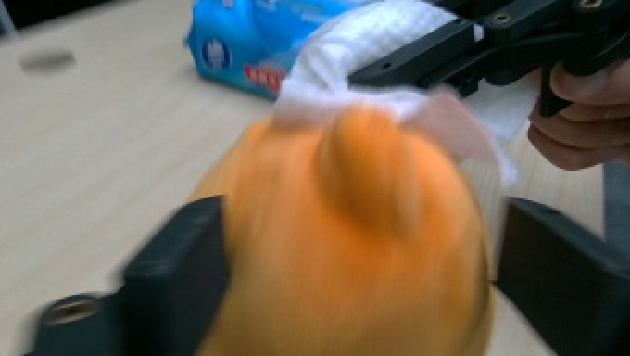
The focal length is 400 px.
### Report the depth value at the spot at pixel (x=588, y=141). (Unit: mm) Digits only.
174

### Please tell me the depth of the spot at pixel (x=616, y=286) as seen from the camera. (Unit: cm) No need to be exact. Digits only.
6

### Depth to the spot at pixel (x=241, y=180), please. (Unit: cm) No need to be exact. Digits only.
10

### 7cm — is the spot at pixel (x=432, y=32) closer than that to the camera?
Nope.

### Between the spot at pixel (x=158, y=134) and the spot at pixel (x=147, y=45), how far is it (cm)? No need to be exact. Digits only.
18

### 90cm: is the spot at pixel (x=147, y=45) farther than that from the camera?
Nope.

